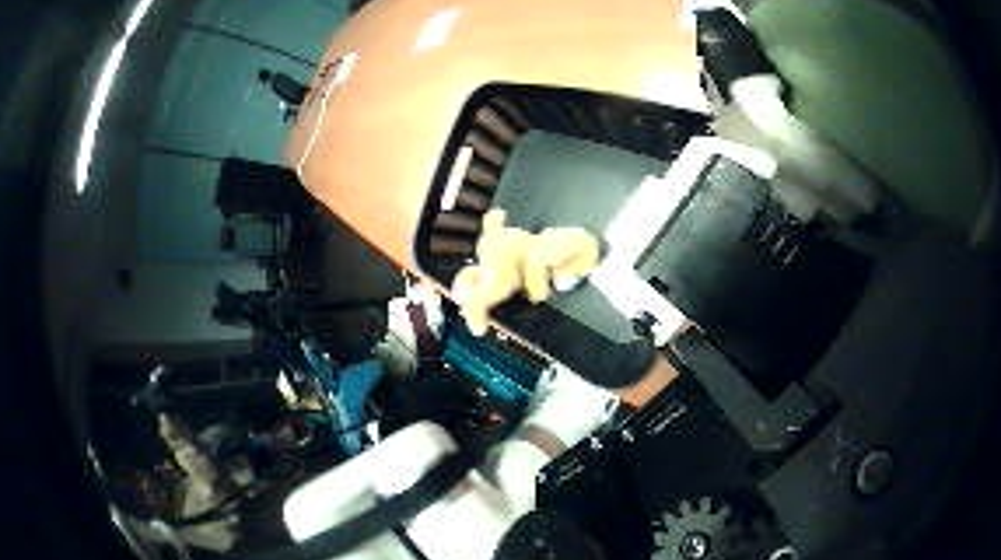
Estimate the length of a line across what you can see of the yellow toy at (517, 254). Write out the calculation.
Physical size ≈ 16.9 cm
Edges: (448, 293), (564, 228)
Size in the image = √((564 - 448)² + (293 - 228)²) = 133 px
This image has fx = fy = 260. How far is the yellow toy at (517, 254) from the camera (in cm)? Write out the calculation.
Distance from the camera = focal length × physical size / size in the image = 260 × 16.9 / 133 = 33.0 cm
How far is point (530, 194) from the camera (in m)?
0.449
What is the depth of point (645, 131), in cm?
28.6
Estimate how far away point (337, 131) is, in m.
0.963
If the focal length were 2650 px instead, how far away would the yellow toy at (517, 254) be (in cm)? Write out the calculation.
Distance from the camera = focal length × physical size / size in the image = 2650 × 16.9 / 133 = 336.7 cm
